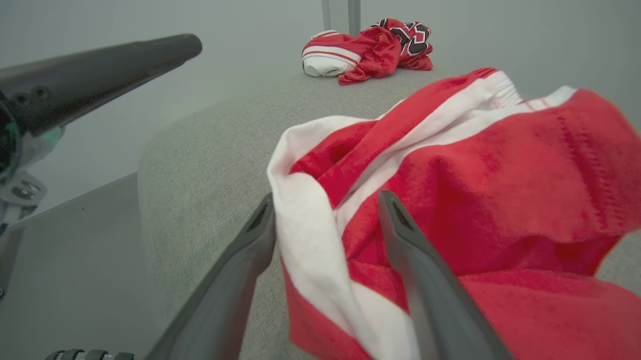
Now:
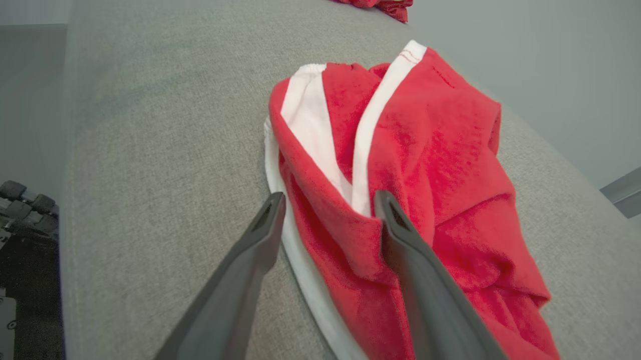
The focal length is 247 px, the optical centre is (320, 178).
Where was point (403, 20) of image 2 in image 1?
[429, 67]
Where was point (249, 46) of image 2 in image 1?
hidden
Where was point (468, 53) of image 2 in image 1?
[505, 61]
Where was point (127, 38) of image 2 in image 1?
[192, 208]
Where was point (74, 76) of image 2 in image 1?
[157, 266]
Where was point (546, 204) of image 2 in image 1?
out of view
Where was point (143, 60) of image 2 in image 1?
[212, 230]
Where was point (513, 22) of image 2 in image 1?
[544, 16]
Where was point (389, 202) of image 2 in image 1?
on the gripper
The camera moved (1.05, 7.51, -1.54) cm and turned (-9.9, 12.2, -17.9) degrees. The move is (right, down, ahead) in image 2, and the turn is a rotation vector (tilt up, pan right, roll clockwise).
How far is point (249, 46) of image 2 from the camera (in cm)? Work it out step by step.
Match in image 1: hidden, so can't triangulate
Estimated depth: about 23.8 cm
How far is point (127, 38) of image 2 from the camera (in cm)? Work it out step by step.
Match in image 1: (192, 208)
Lens distortion: too large to triangulate
Estimated depth: about 22.4 cm
